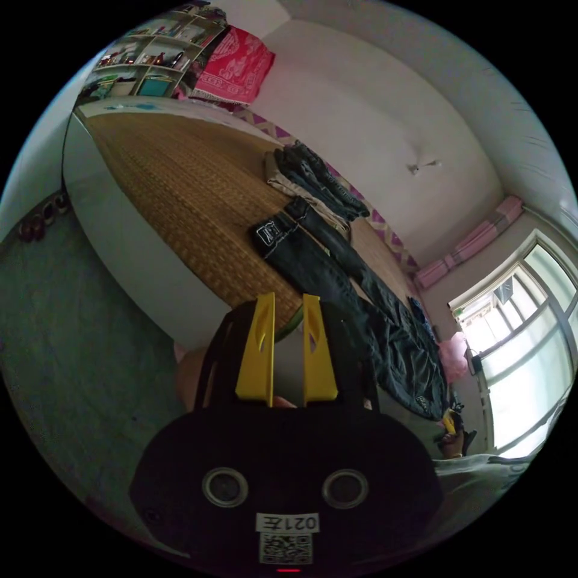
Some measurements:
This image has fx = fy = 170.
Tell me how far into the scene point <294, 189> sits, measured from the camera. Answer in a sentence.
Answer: Along the camera's viewing axis, point <294, 189> is 51.4 centimeters out.
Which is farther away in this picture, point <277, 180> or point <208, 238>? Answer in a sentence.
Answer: Comparing how far point <277, 180> and point <208, 238> are from the camera, the farther is point <277, 180>.
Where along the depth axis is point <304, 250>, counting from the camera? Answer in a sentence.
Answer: Measured from the camera, point <304, 250> is 35.8 centimeters away.
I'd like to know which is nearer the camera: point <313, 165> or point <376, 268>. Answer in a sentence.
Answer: Of point <313, 165> and point <376, 268>, the shallower in depth is point <313, 165>.
